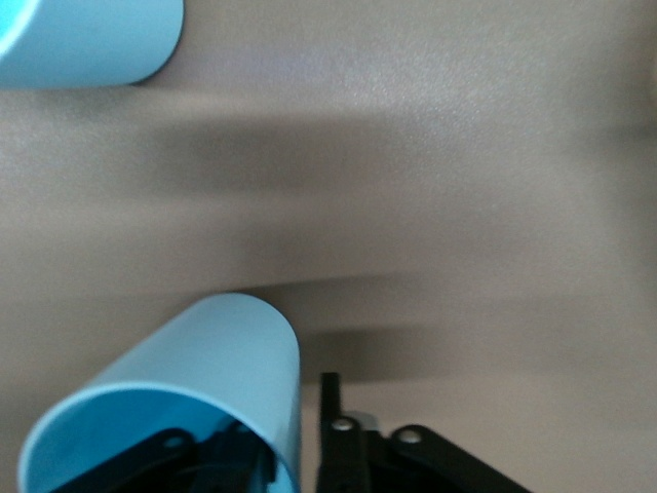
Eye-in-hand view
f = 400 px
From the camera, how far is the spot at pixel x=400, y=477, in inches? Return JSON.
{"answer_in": 4.1}
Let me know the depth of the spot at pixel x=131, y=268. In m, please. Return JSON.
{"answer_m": 0.180}
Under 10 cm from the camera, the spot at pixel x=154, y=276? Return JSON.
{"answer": false}
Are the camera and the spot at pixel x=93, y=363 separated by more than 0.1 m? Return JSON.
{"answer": true}
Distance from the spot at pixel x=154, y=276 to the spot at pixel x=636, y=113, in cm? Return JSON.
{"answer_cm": 21.3}
